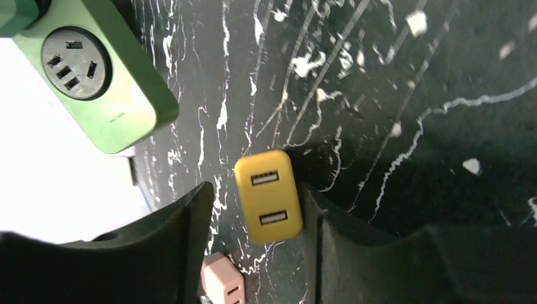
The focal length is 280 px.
Q1. If I tell someone standing where the camera is to look left of the socket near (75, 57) to find the pink plug, is that correct advice?
A1. no

Q2. A robot reported the pink plug as the more distant object compared with the socket. Was that report accurate?
A2. yes

Q3. In image coordinates where y increases downward, which object has the smaller y value: the socket or the pink plug?
A3. the socket

Q4. Suppose I mirror this picture across its vertical axis. Would the socket then appear on the left or right?
A4. right

Q5. With two side-by-side cameras at this spot, which would have the bigger pixel offset between views: the pink plug or the socket?
A5. the socket

Q6. If a level laser beam moves downward across the image from its top, which of the pink plug or the socket does it cross first?
A6. the socket

